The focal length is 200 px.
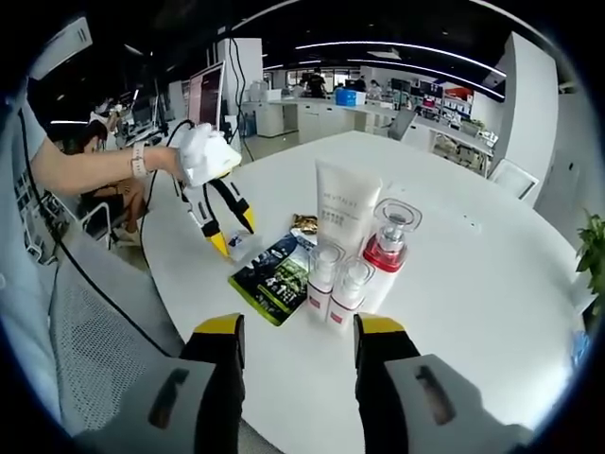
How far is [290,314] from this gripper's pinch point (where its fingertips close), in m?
0.14

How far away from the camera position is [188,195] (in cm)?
25.3

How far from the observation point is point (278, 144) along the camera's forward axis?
3.12 m

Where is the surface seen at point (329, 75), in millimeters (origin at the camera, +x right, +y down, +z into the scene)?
(826, -4322, 4439)

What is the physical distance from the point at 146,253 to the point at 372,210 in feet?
1.42

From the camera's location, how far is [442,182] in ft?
1.84

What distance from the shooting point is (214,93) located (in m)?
0.48

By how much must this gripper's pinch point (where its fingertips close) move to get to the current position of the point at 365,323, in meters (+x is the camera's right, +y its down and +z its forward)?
(0.024, -0.002, -0.032)

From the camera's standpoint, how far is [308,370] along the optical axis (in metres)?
0.19

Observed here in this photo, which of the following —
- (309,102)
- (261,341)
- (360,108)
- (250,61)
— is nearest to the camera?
(261,341)

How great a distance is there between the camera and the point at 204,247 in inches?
13.72

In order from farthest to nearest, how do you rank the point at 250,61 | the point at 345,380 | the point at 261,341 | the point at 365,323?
the point at 250,61
the point at 261,341
the point at 345,380
the point at 365,323

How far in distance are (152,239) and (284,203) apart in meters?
0.33

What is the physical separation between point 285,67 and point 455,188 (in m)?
6.08

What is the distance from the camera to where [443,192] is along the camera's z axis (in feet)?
1.65

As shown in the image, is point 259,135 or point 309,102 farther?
point 259,135

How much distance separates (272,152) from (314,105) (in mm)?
959

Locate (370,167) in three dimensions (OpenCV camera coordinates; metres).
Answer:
(0.231, -0.196, 0.615)

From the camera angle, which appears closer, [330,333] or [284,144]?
[330,333]

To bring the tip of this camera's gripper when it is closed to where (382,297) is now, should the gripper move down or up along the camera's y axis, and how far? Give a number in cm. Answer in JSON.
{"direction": "down", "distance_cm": 2.0}

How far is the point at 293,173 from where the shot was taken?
1.911 feet

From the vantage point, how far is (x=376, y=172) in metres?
0.59

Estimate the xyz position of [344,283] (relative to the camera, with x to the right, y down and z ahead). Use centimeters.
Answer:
(3.7, 4.8, 16.1)

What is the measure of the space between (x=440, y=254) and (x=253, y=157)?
275.5cm

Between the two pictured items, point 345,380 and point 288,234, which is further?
point 288,234

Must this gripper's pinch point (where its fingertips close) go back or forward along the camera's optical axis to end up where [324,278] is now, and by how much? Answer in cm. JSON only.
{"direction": "forward", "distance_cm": 4.9}

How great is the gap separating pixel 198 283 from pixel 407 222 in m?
0.30
